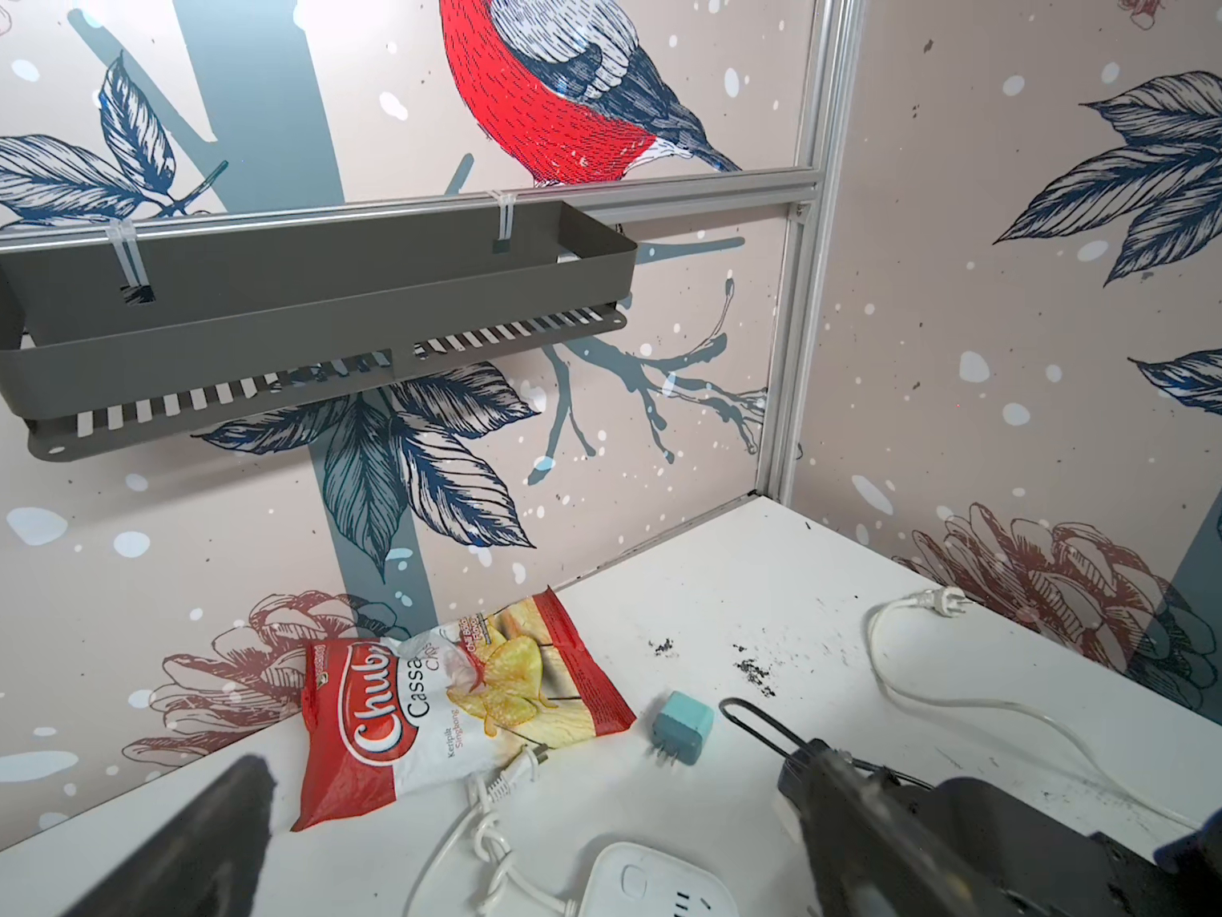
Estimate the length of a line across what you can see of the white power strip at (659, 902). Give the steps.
Actual span ~ 9.9 cm
Edges: (582, 902), (734, 902)
Span in the image = 734 - 582 = 152 px
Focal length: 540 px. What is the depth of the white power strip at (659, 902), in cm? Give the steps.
Distance from the camera = focal length * actual span / span in the image = 540 * 9.9 / 152 = 35.2 cm
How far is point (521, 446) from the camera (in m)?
0.629
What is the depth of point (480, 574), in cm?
65.1
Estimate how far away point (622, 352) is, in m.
0.660
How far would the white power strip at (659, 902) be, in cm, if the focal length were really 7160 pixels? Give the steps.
Distance from the camera = focal length * actual span / span in the image = 7160 * 9.9 / 152 = 466.3 cm
